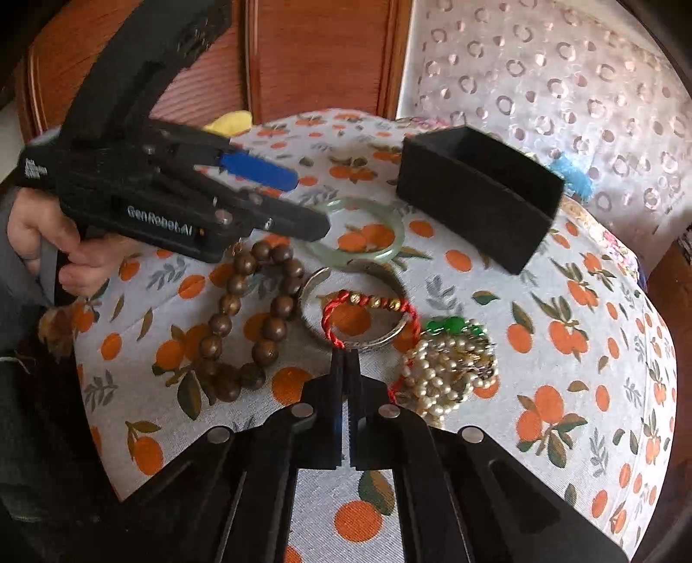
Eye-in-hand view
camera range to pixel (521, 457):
9.7 cm
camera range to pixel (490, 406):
11.7 cm
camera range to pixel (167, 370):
12.0 cm
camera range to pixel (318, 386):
9.4 cm
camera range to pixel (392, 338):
13.8 cm
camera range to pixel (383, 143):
30.1 cm
